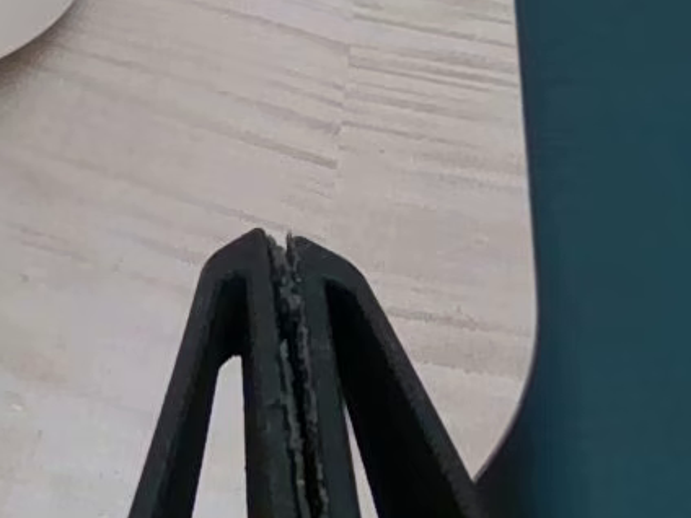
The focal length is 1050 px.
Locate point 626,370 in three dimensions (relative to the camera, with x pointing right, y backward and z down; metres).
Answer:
(0.189, -0.765, 0.079)

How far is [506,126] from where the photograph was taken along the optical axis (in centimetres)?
42.3

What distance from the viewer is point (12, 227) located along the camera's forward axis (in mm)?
318

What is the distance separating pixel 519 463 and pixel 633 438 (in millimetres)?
84

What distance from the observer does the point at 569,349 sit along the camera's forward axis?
76.8 cm

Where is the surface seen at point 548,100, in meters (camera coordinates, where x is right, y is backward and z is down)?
(0.171, -0.970, -0.137)

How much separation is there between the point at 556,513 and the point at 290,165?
37.9cm

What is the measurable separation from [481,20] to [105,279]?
8.98 inches

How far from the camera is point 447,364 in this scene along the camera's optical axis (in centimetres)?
33.3

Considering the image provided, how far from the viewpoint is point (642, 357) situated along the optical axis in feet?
2.55

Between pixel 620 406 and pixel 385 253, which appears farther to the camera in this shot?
pixel 620 406

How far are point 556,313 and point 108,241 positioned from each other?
0.52 metres

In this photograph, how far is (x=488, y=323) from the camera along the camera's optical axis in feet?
1.15

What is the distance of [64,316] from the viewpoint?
0.982 ft

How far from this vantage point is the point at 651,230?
34.56 inches

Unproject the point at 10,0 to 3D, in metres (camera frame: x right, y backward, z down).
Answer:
(-0.111, -0.342, -0.085)

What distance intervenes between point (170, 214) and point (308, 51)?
113 millimetres

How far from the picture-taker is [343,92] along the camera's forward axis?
0.41m

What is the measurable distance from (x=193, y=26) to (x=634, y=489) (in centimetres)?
43.9
